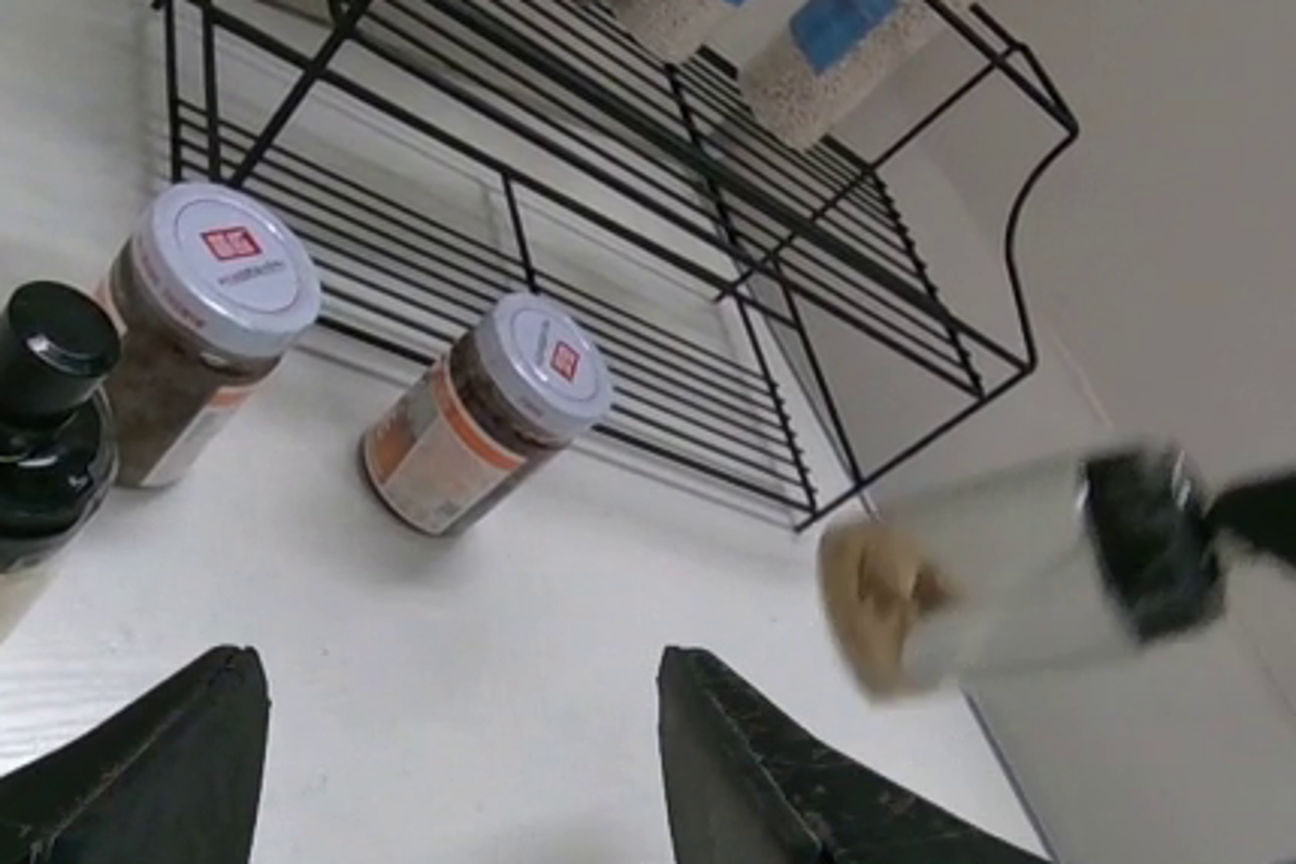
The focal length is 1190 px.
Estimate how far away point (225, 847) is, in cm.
12.8
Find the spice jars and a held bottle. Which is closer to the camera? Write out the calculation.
Spice jars: at (484, 412), depth ≈ 45.1 cm
Held bottle: at (1013, 569), depth ≈ 35.4 cm
Depths: 35.4 < 45.1
Answer: held bottle
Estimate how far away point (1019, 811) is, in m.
0.728
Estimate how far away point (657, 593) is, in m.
0.592
